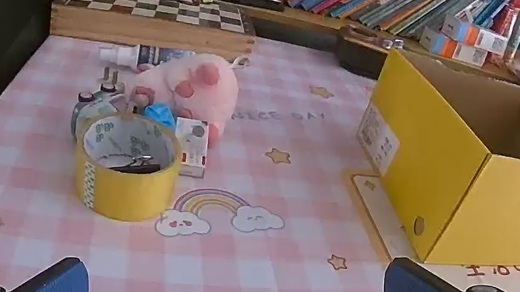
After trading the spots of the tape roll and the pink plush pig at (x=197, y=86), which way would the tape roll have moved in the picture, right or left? right
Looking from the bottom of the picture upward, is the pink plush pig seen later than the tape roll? yes
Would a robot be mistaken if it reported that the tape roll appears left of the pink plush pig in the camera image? no
